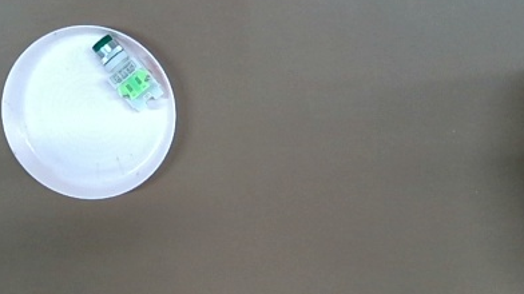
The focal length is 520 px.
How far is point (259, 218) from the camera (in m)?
0.572
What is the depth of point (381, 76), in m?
0.543
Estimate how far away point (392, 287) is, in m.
0.577
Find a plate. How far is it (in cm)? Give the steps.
Location: (76, 136)
Opposite edges: (2, 112), (175, 112)
Apparent span = 175 − 2 = 173 px
True span ≈ 18.5 cm
Depth = focal length × true span ÷ apparent span = 520 × 18.5 ÷ 173 = 55.6 cm
